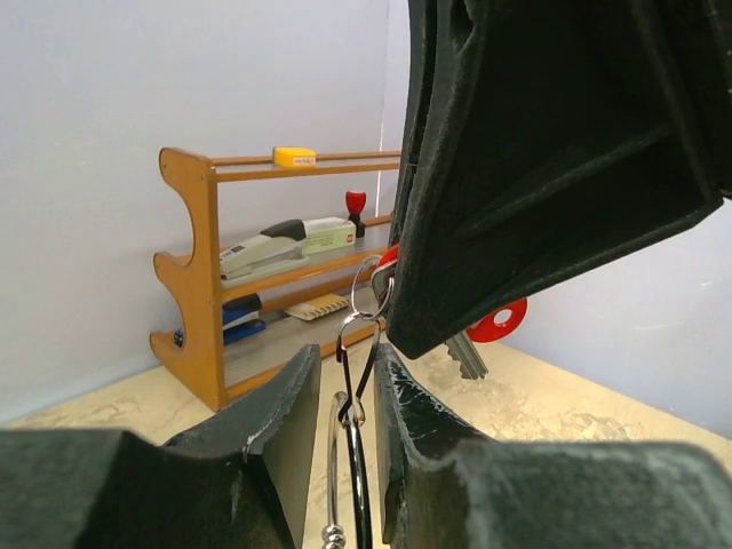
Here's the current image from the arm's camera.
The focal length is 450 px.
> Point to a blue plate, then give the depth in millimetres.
Not in the image
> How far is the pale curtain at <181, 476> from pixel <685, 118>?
Not visible
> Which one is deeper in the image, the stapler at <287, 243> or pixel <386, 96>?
Pixel <386, 96>
